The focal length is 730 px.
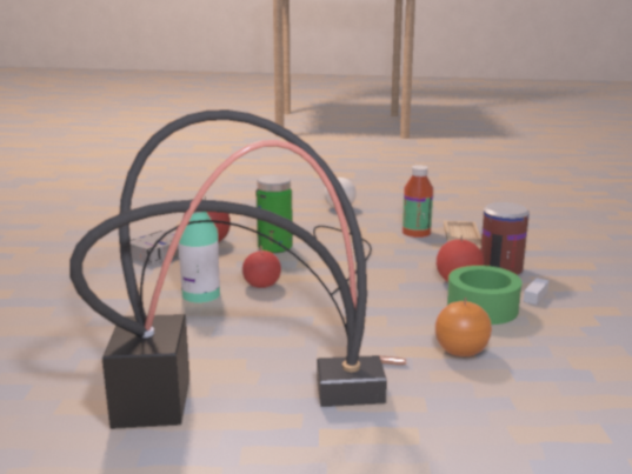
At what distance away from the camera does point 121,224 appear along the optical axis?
0.727 metres

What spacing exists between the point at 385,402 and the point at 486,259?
43.4cm

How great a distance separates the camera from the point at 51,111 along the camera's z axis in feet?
8.413

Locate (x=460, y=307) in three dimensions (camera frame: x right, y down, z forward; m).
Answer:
(0.183, 0.089, 0.909)

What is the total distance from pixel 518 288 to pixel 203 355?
442 millimetres

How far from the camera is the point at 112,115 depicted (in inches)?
98.38

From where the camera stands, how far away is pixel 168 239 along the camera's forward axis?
1.267m

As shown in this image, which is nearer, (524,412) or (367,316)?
(524,412)

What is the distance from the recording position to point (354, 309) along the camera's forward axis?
2.739 ft

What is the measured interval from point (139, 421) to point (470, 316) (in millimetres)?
404

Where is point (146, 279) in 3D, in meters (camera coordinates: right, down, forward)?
(-0.264, 0.067, 1.172)

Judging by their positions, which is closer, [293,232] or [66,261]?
[293,232]

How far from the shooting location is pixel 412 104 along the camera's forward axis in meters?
2.836

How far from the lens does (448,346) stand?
90.4cm

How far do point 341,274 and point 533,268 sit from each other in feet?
1.678

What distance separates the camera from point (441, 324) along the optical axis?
908 mm
